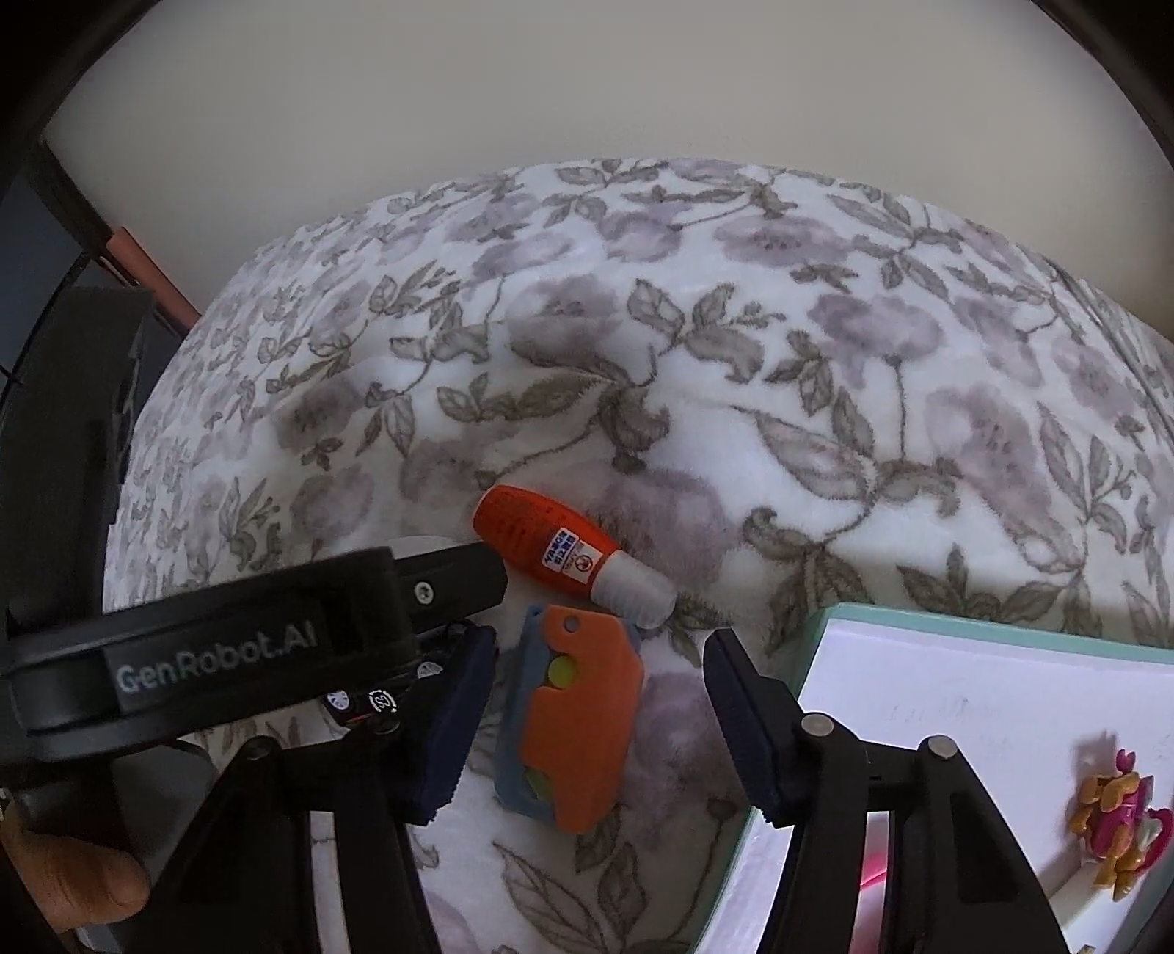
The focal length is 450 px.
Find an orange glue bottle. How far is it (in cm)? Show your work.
Location: (536, 531)
Opposite edges: (480, 501), (671, 611)
Apparent size = √((671 − 480)² + (611 − 501)²) = 220 px
Actual size ≈ 7.6 cm
Distance = focal length × actual size / apparent size = 450 × 7.6 / 220 = 15.5 cm
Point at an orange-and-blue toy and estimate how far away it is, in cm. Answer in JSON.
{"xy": [572, 700], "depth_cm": 12.5}
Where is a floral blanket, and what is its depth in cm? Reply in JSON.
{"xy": [813, 392], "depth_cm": 16.3}
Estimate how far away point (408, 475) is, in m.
0.199
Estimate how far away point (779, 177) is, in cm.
22.7
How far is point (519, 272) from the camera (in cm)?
23.7
